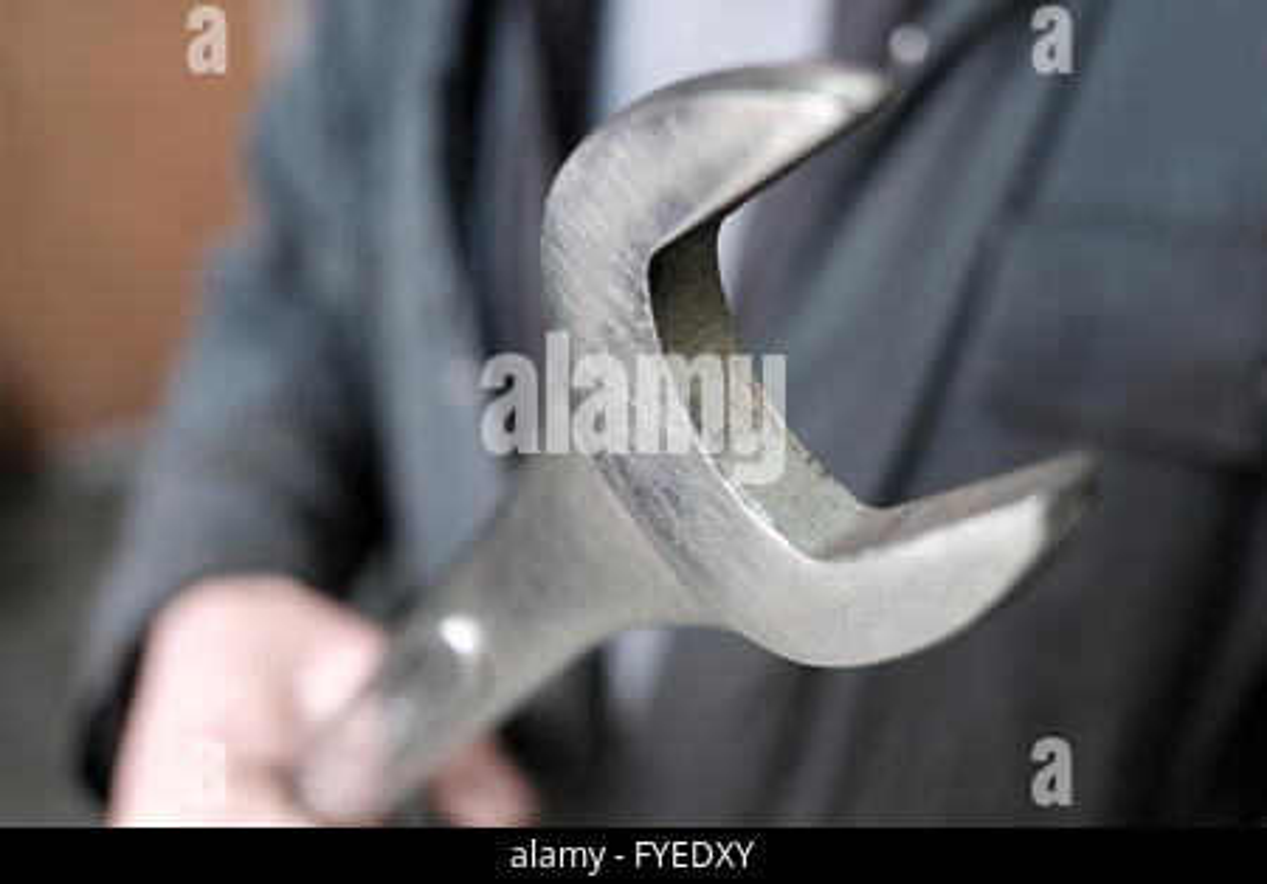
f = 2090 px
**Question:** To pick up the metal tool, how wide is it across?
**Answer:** ~10.1 cm

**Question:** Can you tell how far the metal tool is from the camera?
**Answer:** ~42.4 cm

